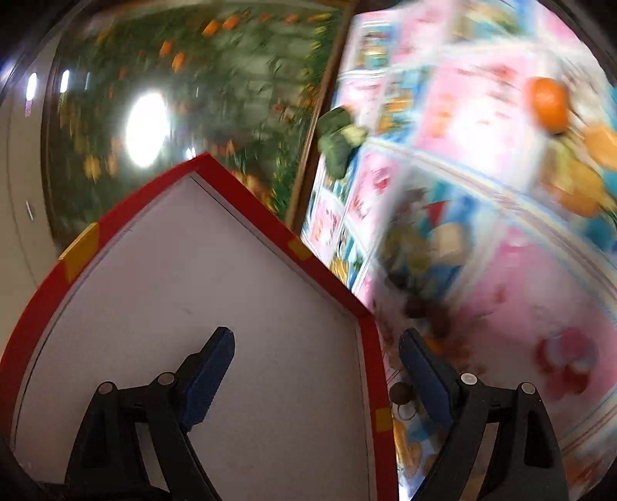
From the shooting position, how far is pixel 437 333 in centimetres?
17.2

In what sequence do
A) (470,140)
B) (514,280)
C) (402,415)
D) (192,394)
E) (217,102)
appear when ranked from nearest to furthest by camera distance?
(192,394) → (514,280) → (470,140) → (402,415) → (217,102)

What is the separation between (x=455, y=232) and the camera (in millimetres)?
167

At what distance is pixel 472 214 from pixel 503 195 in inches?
1.27

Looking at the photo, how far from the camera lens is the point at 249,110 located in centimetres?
110.7

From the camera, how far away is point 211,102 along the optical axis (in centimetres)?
102.6

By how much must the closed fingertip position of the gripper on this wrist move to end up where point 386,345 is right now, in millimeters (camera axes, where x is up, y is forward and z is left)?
(-53, 111, -78)

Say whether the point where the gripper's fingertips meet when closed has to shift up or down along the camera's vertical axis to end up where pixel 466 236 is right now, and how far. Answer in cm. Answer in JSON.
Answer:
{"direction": "up", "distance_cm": 5.8}

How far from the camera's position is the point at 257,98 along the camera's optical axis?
3.531 feet

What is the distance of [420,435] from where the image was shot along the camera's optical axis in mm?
156

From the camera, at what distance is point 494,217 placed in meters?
0.129

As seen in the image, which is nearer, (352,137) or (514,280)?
(514,280)

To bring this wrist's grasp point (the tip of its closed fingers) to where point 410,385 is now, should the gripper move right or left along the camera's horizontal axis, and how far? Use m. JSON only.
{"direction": "right", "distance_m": 0.088}

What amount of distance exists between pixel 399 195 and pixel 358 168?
14.1 cm

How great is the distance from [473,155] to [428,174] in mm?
58

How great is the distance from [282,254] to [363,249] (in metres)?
0.137

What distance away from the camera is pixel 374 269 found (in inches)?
11.34

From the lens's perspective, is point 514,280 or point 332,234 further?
point 332,234

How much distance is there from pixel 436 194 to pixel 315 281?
5.82 inches

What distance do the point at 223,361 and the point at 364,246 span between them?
10.29 inches

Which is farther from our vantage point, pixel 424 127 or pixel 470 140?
pixel 424 127

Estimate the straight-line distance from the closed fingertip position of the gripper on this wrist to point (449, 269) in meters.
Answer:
0.121

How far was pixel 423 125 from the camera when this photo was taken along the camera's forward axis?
0.207 m

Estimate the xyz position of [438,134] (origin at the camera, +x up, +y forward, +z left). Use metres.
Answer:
(0.128, 0.186, -0.122)

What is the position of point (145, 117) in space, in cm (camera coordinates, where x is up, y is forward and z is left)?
(86.1, 92.5, 99.1)

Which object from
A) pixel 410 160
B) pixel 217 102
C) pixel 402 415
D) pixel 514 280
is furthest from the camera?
pixel 217 102

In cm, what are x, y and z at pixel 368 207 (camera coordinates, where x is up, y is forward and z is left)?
(8.0, 31.9, -7.5)
